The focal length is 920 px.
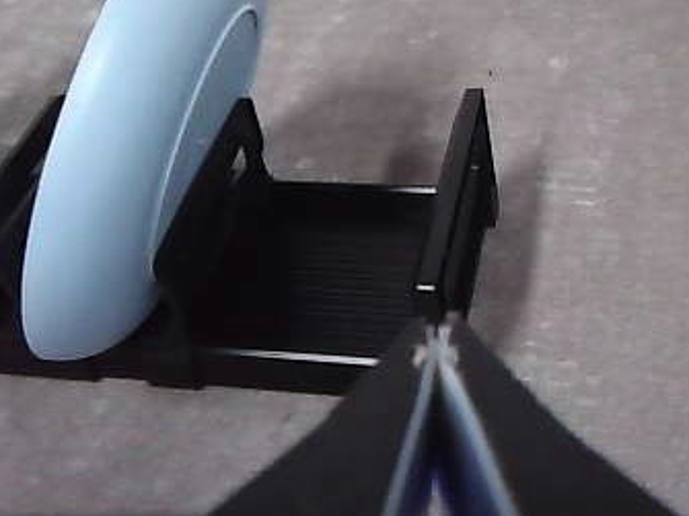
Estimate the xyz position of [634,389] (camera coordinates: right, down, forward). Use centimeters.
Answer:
(11.7, 5.3, 37.3)

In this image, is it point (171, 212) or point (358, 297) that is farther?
point (358, 297)

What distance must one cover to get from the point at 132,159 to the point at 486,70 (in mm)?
282

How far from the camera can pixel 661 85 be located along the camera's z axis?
49.1 centimetres

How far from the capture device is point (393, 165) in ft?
1.622

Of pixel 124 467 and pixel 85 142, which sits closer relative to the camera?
pixel 85 142

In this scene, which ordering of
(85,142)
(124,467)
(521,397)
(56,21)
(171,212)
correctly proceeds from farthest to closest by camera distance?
(56,21) > (124,467) > (171,212) > (85,142) > (521,397)

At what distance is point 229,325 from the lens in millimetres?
432

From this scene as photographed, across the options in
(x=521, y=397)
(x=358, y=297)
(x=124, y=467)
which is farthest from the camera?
(x=358, y=297)

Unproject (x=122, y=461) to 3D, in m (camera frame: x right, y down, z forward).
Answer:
(-0.090, 0.083, 0.404)

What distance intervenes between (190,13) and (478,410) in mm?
239

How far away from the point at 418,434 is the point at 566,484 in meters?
0.022

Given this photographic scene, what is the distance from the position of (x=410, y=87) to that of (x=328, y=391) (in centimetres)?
20.9

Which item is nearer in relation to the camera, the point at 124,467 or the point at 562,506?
the point at 562,506

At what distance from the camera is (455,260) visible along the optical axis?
0.377 m

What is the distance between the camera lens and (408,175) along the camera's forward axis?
19.12 inches

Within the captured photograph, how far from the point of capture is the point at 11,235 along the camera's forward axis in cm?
39.4

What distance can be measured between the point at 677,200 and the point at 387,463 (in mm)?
380

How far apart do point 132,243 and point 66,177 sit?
0.144ft

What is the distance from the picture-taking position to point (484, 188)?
43.1 centimetres

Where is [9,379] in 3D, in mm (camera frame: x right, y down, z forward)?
(-150, 54, 447)

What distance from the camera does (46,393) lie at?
437 millimetres

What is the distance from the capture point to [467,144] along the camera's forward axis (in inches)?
14.94
